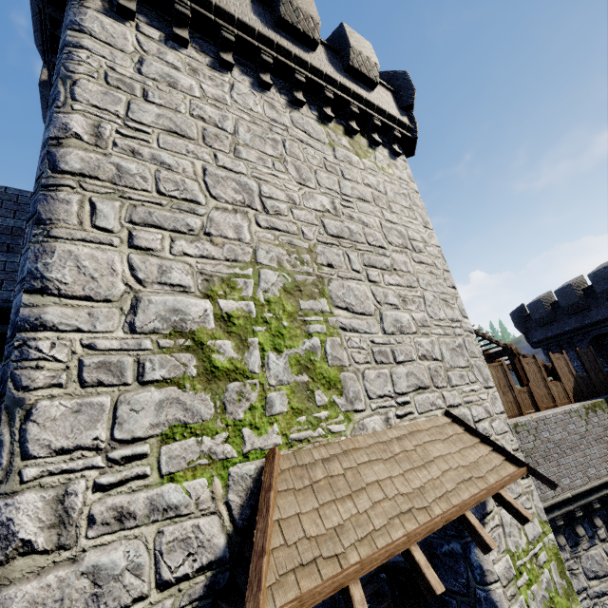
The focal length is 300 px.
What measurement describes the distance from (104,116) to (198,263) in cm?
279

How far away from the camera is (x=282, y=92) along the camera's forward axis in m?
8.02

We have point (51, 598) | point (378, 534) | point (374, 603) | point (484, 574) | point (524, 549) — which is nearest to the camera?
point (51, 598)

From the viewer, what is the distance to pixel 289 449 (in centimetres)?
428

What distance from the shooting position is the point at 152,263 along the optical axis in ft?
14.0

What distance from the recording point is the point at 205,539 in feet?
11.0

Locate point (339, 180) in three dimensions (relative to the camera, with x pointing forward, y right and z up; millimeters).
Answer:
(7840, 919, 3173)

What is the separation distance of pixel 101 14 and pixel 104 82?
5.84 feet

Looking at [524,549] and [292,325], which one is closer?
[292,325]

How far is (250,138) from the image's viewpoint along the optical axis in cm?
654

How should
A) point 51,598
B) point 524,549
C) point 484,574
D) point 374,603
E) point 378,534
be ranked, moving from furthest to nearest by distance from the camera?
point 374,603, point 524,549, point 484,574, point 378,534, point 51,598

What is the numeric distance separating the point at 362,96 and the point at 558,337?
2238 cm

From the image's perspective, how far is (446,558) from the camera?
5598 millimetres

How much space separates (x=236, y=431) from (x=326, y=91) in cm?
918

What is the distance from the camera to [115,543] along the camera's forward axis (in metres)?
2.96

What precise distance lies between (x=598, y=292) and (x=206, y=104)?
23219 millimetres

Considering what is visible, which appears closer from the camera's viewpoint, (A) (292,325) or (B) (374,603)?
(A) (292,325)

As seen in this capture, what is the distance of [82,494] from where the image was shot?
9.75 ft

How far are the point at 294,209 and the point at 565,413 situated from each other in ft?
42.8

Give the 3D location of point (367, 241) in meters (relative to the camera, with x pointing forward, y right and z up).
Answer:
(7.43, 1.54, 1.52)

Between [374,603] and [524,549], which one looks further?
[374,603]

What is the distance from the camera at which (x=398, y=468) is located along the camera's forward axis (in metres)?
4.73

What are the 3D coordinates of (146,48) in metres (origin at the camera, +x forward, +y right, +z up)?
(5.89, -3.05, 4.95)
